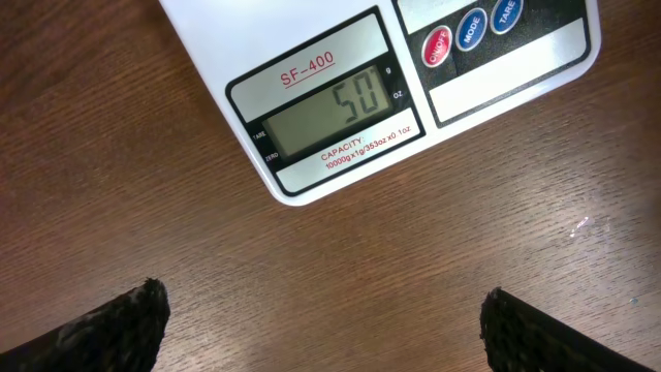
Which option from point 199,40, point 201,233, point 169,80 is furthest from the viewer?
point 201,233

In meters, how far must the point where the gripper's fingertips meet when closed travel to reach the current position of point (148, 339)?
0.05

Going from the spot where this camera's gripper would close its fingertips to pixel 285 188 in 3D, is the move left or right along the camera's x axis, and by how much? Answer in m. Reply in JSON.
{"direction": "left", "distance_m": 0.020}

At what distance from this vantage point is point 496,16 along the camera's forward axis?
130mm

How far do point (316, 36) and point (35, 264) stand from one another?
0.637 feet

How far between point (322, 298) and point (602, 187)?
15.5cm

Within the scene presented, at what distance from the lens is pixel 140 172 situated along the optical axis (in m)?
0.17

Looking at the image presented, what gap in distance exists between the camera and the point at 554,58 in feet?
0.45

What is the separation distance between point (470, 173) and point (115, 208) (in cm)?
18.3

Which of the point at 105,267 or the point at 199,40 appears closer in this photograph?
the point at 199,40

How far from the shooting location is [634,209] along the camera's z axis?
0.558ft

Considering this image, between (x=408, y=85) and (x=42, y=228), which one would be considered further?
(x=42, y=228)

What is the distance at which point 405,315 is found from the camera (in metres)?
0.19

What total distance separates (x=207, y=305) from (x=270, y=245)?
0.05 m

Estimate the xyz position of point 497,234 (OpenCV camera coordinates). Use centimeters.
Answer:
(8.6, 2.5, 17.5)

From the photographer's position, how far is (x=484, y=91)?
0.14 meters

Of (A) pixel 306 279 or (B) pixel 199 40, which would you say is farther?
(A) pixel 306 279

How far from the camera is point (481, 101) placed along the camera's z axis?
0.14 m

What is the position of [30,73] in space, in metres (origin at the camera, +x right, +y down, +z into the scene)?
(-0.142, -0.053, 0.156)

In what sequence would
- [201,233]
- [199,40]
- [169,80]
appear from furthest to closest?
[201,233], [169,80], [199,40]

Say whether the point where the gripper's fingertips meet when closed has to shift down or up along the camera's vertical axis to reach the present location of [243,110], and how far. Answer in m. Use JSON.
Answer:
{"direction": "up", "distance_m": 0.066}

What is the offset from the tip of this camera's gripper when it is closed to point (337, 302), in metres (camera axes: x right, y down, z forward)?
(0.004, 0.030, 0.092)

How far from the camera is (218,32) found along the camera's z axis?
0.419 ft

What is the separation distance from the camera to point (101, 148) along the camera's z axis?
16.5 centimetres

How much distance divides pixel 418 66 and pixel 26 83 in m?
0.18

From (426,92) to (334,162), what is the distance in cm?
4.9

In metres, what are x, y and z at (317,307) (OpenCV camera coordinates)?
(-0.008, 0.067, 0.188)
